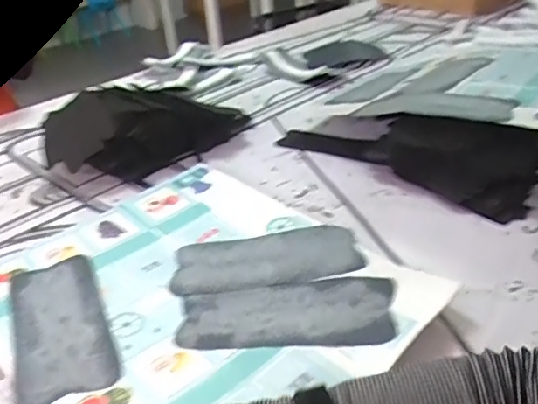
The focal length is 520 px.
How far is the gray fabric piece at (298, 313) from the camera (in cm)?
55.8
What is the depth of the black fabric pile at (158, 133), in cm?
94.0
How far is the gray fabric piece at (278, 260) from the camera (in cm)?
64.9
